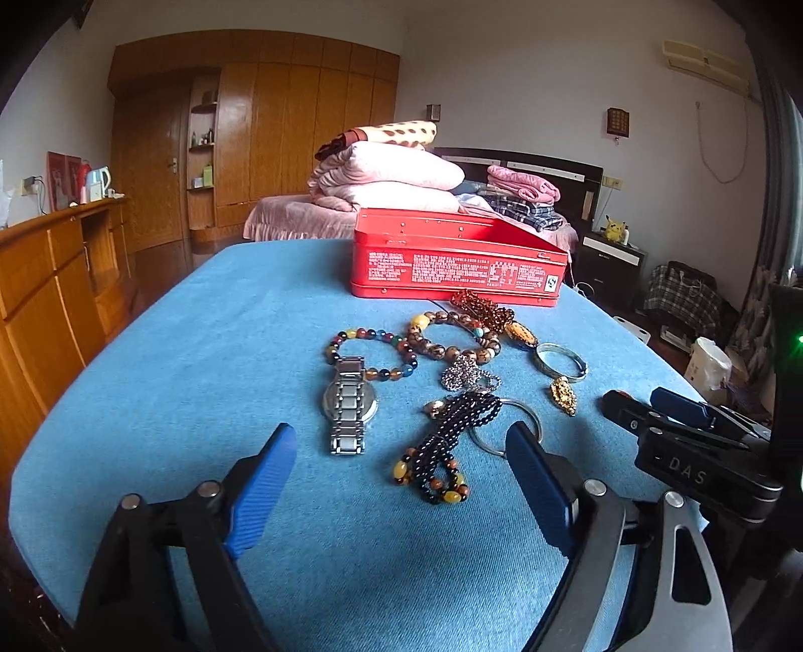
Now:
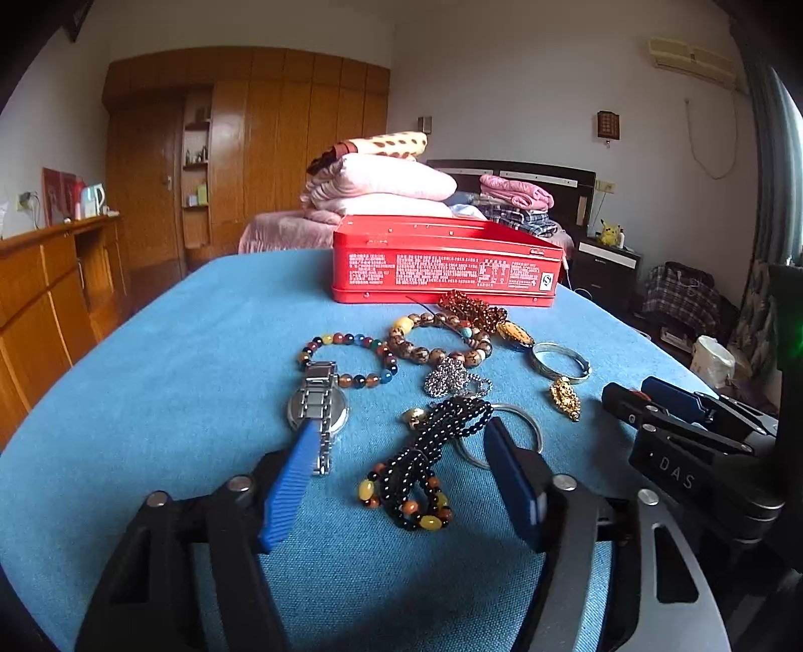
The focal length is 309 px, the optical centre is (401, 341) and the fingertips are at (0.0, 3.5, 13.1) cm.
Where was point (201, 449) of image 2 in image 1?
[242, 436]
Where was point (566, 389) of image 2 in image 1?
[565, 387]
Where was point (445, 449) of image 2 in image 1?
[461, 436]
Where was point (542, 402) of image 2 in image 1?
[543, 398]
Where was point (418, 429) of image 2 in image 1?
[438, 419]
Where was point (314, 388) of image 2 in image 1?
[348, 382]
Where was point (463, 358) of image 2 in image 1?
[475, 356]
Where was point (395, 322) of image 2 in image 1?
[412, 319]
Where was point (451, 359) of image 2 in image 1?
[465, 356]
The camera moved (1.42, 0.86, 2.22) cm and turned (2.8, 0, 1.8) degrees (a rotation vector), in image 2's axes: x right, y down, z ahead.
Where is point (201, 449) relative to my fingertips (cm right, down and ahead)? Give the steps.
In image 1: (242, 436)
Lens distortion: too large to triangulate
Depth by eye ≈ 12.1 cm
Right of the camera ≈ -9.8 cm
Down from the camera ≈ 5.3 cm
From the fingertips = (right, down, depth) − fingertips = (-9.8, 5.3, 12.1) − (0.0, 3.5, 13.1) = (-9.8, 1.8, -1.0) cm
Would closing now pinch that exact spot? no
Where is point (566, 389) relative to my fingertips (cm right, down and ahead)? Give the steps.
In image 1: (565, 387)
Lens distortion: too large to triangulate
Depth by eye ≈ 17.2 cm
Right of the camera ≈ 10.4 cm
Down from the camera ≈ 3.0 cm
From the fingertips = (right, down, depth) − fingertips = (10.4, 3.0, 17.2) − (0.0, 3.5, 13.1) = (10.4, -0.5, 4.1) cm
Would closing now pinch that exact spot? no
